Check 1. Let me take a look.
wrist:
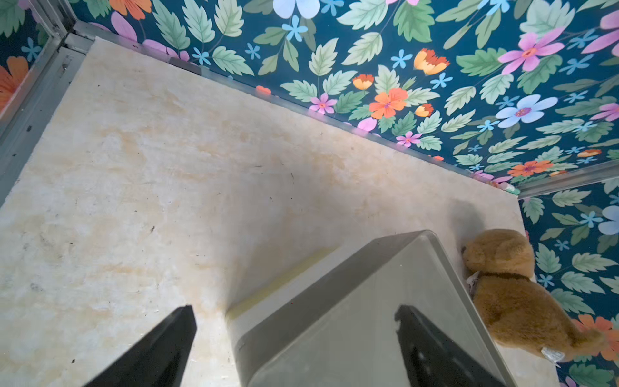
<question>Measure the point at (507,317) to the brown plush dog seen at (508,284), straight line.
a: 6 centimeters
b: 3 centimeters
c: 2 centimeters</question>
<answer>a: 6 centimeters</answer>
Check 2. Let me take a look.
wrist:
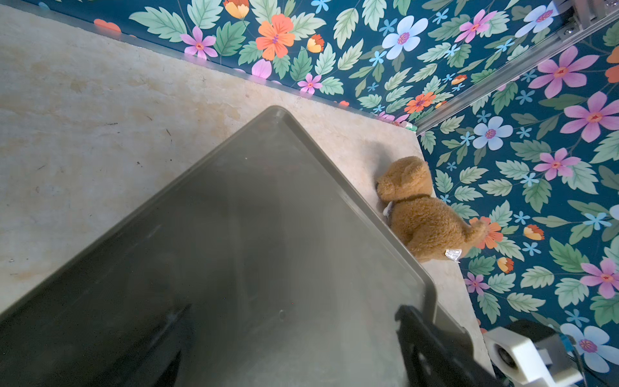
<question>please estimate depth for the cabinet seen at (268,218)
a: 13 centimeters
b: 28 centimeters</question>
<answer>a: 13 centimeters</answer>
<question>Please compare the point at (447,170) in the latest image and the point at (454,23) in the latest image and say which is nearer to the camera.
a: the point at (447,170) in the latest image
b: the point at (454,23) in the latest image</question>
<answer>b: the point at (454,23) in the latest image</answer>
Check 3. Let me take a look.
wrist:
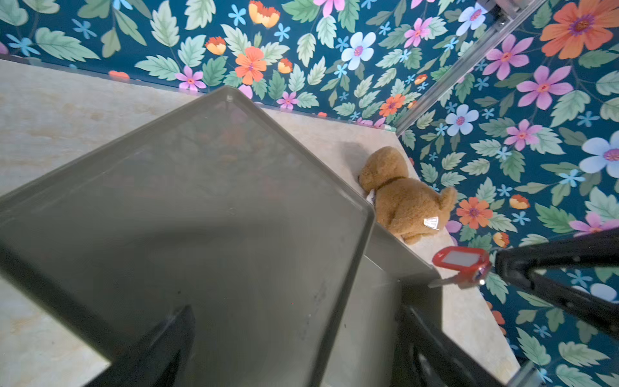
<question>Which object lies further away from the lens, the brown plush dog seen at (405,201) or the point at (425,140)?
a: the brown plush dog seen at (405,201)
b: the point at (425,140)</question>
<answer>b: the point at (425,140)</answer>
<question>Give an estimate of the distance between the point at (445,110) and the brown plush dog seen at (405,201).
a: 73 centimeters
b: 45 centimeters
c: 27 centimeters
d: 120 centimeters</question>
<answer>b: 45 centimeters</answer>
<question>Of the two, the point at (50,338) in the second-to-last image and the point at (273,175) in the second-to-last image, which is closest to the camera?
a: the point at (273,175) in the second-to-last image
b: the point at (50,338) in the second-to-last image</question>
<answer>b: the point at (50,338) in the second-to-last image</answer>
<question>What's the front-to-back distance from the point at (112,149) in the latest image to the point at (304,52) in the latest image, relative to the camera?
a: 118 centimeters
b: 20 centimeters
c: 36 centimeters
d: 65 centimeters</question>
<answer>c: 36 centimeters</answer>
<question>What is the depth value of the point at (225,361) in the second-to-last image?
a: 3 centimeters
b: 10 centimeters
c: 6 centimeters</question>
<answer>b: 10 centimeters</answer>
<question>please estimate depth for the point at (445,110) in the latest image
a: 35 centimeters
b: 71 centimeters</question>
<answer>b: 71 centimeters</answer>
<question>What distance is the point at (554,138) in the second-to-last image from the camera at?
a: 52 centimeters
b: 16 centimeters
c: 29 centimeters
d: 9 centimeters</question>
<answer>a: 52 centimeters</answer>
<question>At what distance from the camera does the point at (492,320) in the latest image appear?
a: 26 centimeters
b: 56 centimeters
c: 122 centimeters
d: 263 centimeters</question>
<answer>b: 56 centimeters</answer>
